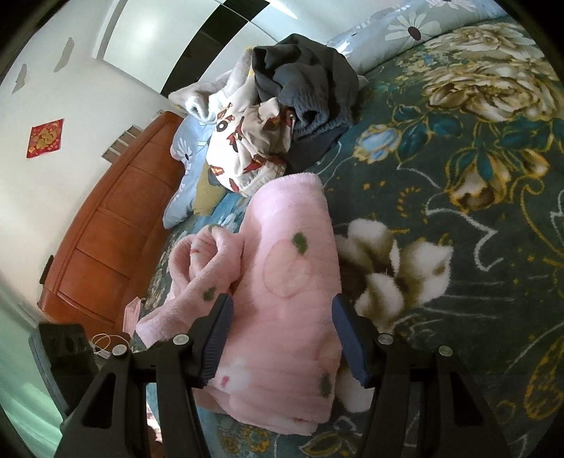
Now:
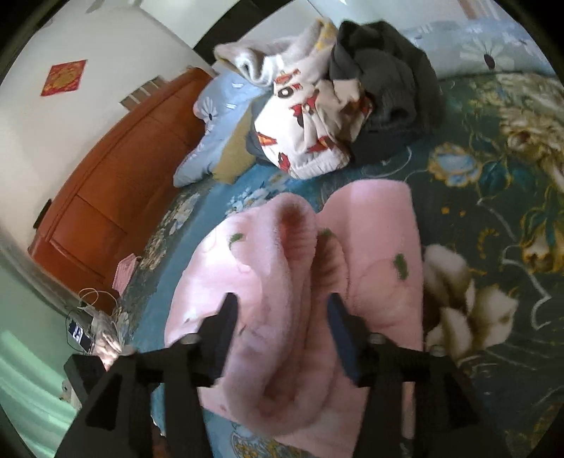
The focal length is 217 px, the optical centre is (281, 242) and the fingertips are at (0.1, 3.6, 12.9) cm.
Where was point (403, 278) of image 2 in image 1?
[302, 252]
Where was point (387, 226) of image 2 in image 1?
[290, 213]
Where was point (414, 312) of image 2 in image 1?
[316, 279]
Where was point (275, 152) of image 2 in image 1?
[226, 179]
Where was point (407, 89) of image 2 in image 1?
[316, 91]
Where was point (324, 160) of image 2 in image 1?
[263, 175]
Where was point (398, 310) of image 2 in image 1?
[298, 280]
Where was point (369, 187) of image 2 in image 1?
[278, 188]
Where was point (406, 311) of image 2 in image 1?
[306, 280]
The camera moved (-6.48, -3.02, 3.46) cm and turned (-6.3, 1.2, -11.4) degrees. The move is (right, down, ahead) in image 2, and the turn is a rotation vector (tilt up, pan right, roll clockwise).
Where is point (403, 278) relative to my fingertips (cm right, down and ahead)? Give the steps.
Same point in image 1: (302, 252)
Lens distortion: too large to triangulate
Depth by eye ~ 11.9 cm
Right of the camera ~ 7.7 cm
Down from the camera ~ 2.3 cm
Offset = (right, down, depth) - fingertips = (7.7, 2.3, 11.9) - (0.1, 3.6, 12.9) = (7.6, -1.3, -1.0) cm
Between the fingers? no
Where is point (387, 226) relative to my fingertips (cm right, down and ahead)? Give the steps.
Same point in image 1: (290, 213)
Lens distortion: too large to triangulate
Depth by eye ~ 13.7 cm
Right of the camera ~ 7.4 cm
Down from the camera ~ -1.1 cm
Offset = (right, down, depth) - fingertips = (7.4, -1.1, 13.7) - (0.1, 3.6, 12.9) = (7.3, -4.7, 0.8) cm
Between the fingers? no
